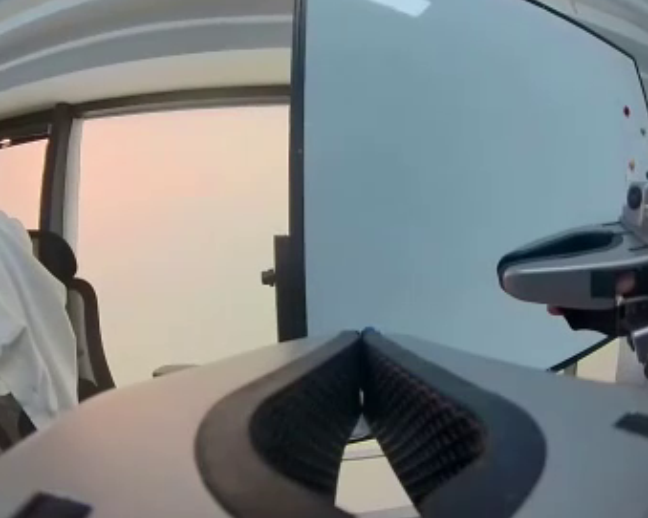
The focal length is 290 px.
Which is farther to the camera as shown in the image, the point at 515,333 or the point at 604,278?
the point at 515,333

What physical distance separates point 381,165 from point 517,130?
1.011 feet

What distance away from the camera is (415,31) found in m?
0.389

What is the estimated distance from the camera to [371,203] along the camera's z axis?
40.7 centimetres

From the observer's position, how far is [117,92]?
104.1 centimetres

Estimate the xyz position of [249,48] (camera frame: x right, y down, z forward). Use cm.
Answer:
(-28.0, -71.5, 82.6)

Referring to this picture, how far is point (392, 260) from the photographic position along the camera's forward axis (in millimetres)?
422

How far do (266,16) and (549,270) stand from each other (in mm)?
1160

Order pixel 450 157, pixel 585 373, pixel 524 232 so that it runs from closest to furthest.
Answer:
pixel 450 157 → pixel 524 232 → pixel 585 373

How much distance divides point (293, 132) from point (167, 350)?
126.1 cm

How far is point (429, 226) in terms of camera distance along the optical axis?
42.8 cm

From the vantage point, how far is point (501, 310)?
0.471 m

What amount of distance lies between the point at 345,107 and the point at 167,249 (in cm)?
111.9

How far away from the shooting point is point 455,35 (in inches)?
15.86

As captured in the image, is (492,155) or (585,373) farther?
(585,373)

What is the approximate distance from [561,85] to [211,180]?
129.0 cm

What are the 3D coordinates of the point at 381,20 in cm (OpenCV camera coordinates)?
(9.2, -40.2, 37.6)

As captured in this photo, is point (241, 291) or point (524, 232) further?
point (241, 291)

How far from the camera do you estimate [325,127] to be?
38.3cm

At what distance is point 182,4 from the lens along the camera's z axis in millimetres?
774

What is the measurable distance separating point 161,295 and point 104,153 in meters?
0.725

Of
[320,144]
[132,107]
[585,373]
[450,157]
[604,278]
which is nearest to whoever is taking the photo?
[604,278]

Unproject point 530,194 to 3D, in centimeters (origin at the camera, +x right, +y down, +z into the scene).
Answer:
(39.6, -11.0, 46.4)
